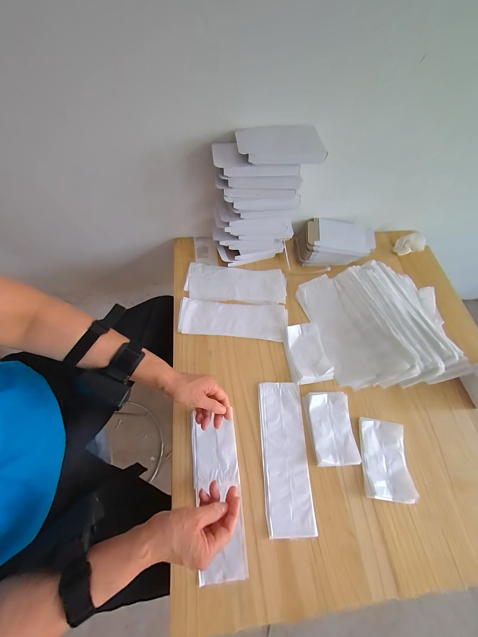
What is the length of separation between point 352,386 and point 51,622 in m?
0.524

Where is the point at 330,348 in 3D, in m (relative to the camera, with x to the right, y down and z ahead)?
(0.212, 0.071, 0.519)

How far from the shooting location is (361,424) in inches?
17.32

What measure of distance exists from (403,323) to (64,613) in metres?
0.660

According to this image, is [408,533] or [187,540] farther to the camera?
[408,533]

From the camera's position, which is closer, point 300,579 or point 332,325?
point 300,579

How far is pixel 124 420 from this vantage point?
0.838 meters

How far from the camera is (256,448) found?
0.427 meters

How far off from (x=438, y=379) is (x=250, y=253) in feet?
1.660

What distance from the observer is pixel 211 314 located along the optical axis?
21.05 inches

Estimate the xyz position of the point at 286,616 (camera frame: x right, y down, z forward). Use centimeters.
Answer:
(6.9, 43.9, 32.0)

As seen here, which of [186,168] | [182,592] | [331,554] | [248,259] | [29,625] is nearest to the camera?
[29,625]

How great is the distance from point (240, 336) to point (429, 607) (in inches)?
41.82

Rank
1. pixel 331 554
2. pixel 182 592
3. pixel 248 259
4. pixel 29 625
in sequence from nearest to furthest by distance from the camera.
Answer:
pixel 29 625, pixel 182 592, pixel 331 554, pixel 248 259

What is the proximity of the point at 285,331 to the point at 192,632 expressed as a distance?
49.3 cm

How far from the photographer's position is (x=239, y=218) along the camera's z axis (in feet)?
1.599

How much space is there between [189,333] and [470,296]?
143.0 centimetres

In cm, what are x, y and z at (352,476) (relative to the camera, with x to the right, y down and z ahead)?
(20.9, 29.2, 40.8)

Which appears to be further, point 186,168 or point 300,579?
point 186,168

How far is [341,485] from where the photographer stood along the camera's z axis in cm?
40.4

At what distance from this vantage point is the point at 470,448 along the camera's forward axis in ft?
1.454

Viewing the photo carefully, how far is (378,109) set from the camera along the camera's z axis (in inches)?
15.31

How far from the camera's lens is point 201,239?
61.4cm
